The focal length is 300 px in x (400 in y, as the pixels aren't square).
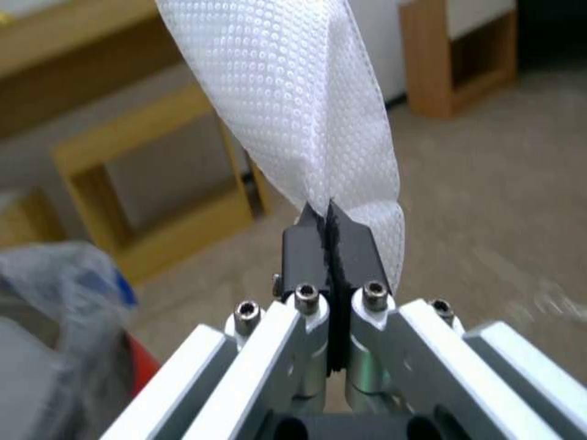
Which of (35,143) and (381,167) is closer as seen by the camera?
(381,167)

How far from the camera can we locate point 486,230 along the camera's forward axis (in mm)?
774

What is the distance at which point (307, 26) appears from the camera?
141mm

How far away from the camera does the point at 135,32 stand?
125.0 cm

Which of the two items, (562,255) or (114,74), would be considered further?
(114,74)

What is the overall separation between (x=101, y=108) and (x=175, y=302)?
3.033ft

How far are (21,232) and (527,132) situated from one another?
5.979 ft

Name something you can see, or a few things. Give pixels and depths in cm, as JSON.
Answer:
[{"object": "dotted fabric", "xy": [293, 92], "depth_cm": 13.5}]

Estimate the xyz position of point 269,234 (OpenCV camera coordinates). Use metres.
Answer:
(-0.099, 0.041, 1.150)

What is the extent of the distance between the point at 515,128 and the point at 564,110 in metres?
0.170

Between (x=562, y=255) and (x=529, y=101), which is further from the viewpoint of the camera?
(x=529, y=101)

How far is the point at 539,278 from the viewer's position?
62.0 centimetres

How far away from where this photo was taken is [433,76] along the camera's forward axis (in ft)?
4.734

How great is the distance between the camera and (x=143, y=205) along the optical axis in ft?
5.312

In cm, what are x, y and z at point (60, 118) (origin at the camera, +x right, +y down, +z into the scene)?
(-110.8, -36.4, 139.8)

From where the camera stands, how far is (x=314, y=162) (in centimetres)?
13.2

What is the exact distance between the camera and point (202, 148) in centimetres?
166.9

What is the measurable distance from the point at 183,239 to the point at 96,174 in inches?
17.61
